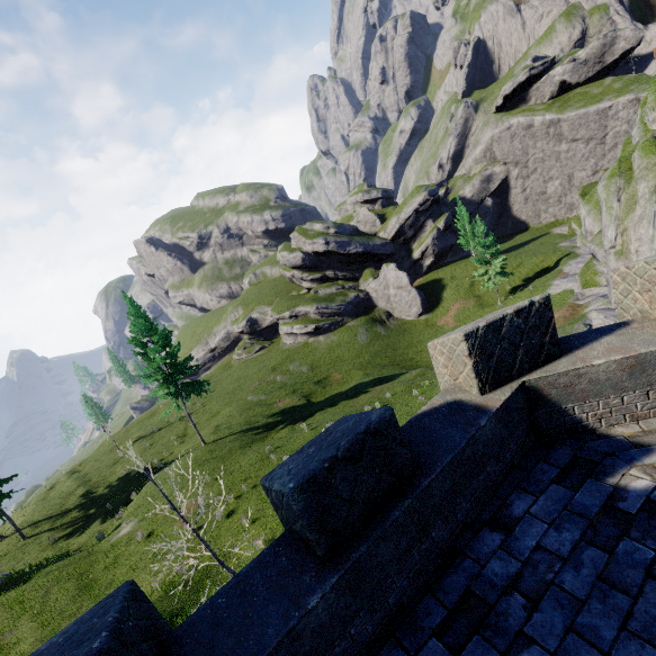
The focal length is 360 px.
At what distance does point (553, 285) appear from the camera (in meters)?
36.2

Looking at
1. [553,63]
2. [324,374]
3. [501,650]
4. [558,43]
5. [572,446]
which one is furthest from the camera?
[558,43]

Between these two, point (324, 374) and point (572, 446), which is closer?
point (572, 446)

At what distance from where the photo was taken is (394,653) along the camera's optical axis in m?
3.43

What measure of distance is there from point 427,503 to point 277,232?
258 ft

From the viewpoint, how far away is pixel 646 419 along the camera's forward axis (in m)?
4.74

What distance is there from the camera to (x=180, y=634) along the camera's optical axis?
3.29m

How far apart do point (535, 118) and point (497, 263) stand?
1160 inches

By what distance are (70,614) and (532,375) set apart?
86.3 feet

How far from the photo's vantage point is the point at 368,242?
57860mm

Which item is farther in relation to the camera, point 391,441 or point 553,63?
point 553,63

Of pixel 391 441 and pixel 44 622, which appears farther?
pixel 44 622

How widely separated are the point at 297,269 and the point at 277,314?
9313 mm

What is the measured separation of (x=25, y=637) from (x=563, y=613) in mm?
27165

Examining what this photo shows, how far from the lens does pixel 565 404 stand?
4.84 metres

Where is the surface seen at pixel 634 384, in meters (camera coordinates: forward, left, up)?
(4.59, -3.96, -0.73)

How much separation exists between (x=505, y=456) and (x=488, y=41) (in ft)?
319

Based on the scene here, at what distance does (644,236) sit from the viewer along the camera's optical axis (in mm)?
20337

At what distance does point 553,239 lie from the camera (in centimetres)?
5216

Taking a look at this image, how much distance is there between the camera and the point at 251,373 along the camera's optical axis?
50198 millimetres

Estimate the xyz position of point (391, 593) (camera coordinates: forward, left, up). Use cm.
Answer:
(361, -64, -270)

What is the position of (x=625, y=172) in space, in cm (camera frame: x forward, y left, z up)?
(2303, -1911, 999)

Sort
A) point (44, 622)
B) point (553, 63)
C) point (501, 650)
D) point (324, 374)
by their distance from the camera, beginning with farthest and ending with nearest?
point (553, 63) → point (324, 374) → point (44, 622) → point (501, 650)
